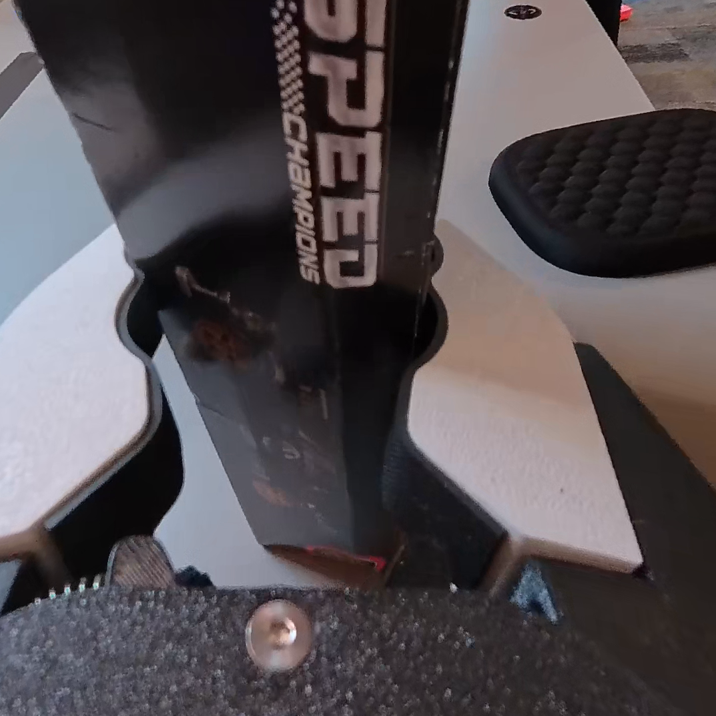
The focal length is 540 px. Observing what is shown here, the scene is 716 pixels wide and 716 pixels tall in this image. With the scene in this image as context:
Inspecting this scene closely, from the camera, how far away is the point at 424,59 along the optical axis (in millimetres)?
56

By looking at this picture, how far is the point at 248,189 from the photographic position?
7.3 centimetres

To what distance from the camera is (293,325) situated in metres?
0.10

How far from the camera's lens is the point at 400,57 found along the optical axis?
0.182ft

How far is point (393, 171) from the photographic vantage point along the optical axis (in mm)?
68

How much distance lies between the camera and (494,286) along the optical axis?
0.348ft

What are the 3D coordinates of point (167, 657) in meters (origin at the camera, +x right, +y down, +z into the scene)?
(-0.017, 0.026, 0.051)

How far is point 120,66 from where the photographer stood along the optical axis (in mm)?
61

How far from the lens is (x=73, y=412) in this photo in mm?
73

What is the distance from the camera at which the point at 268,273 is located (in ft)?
0.28

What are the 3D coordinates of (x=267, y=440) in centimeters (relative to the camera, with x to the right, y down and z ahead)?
(-2.4, 1.9, 14.2)

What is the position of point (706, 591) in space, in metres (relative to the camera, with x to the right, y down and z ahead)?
(0.036, 0.023, 0.067)
